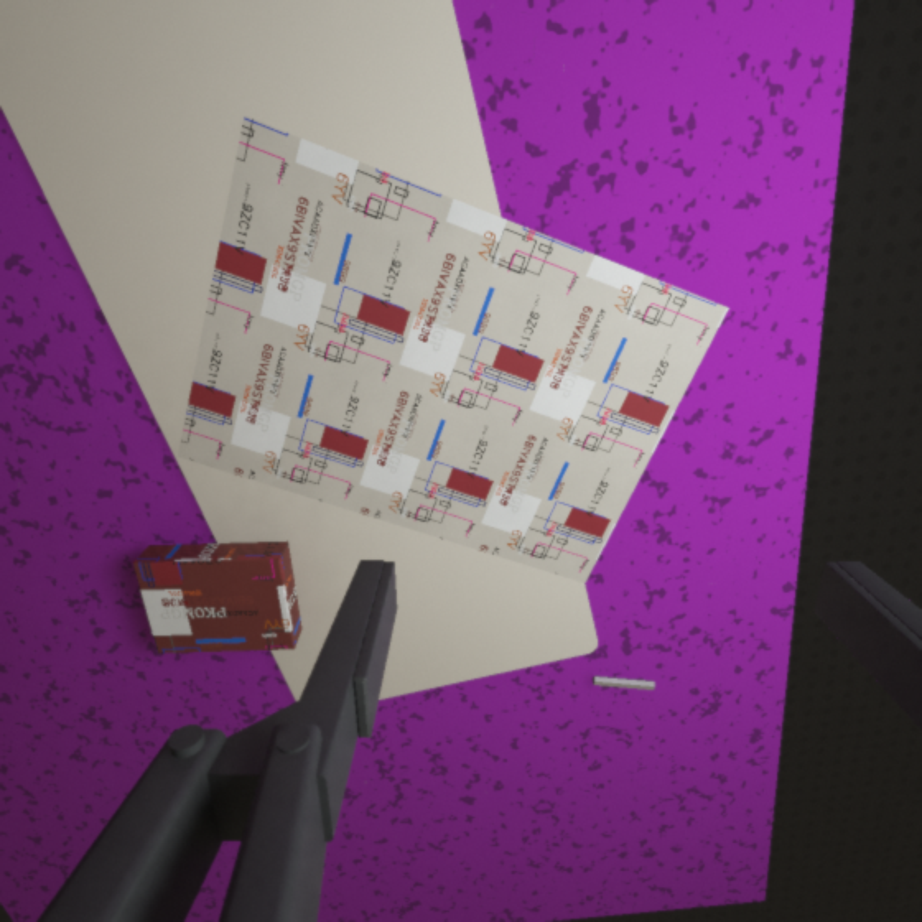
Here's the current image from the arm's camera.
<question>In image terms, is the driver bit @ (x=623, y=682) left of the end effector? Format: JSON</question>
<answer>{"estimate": false}</answer>
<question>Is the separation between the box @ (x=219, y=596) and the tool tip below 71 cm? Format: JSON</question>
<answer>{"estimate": true}</answer>
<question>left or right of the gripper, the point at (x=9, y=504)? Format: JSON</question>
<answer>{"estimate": "left"}</answer>
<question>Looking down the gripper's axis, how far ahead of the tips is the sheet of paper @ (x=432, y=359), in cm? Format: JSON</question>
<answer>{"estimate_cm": 24.9}</answer>
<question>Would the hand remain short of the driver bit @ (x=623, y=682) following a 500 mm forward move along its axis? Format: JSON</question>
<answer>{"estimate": false}</answer>
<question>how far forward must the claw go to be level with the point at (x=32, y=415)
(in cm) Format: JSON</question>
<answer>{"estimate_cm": 24.5}</answer>
